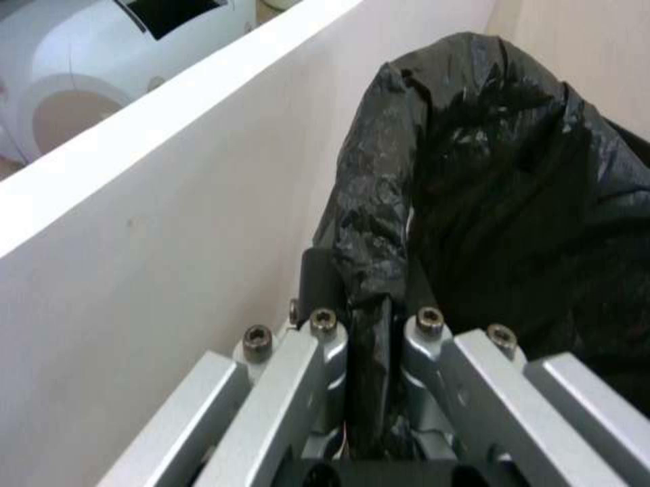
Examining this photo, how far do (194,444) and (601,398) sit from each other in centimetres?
9.1

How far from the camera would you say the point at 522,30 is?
1017 millimetres

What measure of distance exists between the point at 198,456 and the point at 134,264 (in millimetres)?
135

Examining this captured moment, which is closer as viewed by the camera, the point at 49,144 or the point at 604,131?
the point at 604,131

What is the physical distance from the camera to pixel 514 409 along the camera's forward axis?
0.226ft

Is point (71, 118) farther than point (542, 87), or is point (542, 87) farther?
point (71, 118)

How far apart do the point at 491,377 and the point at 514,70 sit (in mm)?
132

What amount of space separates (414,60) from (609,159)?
0.368 feet

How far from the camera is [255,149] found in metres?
0.23

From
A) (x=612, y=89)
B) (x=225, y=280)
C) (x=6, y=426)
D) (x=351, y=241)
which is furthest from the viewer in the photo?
(x=612, y=89)

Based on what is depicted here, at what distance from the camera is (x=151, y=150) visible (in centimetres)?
15.7

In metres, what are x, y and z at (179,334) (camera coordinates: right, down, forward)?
(-0.109, 0.053, 0.248)

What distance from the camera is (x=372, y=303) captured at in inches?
4.17

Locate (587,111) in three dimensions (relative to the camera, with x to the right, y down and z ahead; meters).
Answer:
(0.138, -0.051, 0.170)

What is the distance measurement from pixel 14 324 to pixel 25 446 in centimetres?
6.8

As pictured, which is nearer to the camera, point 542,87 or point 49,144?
point 542,87

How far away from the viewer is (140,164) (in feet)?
0.51

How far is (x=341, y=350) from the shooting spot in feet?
0.32

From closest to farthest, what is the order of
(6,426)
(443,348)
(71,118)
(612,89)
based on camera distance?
(443,348), (6,426), (71,118), (612,89)

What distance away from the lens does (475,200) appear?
186mm

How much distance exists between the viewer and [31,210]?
129 mm

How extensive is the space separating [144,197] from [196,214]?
0.04 meters

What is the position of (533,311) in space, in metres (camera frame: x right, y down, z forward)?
(0.128, 0.032, 0.199)
